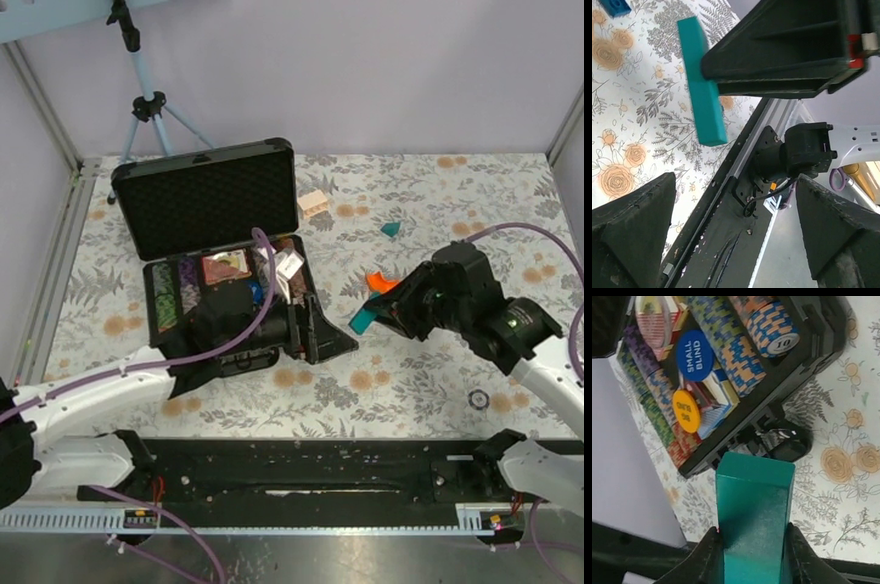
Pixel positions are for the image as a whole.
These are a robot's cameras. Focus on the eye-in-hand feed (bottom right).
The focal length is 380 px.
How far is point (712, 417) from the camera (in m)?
0.407
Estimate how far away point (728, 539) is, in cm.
14.6
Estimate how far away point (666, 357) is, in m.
0.444
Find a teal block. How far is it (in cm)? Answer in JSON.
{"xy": [754, 528], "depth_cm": 13.9}
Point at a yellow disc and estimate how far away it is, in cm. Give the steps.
Location: (684, 411)
Edge pixels: (679, 388), (694, 432)
Apparent size = √((694 - 679)² + (432 - 388)²) = 46 px
Real size ≈ 4.9 cm
Depth = focal length × real size / apparent size = 380 × 4.9 / 46 = 40.5 cm
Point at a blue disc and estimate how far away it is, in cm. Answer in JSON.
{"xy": [694, 355], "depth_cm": 37.3}
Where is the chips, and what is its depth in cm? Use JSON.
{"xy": [721, 325], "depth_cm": 33.1}
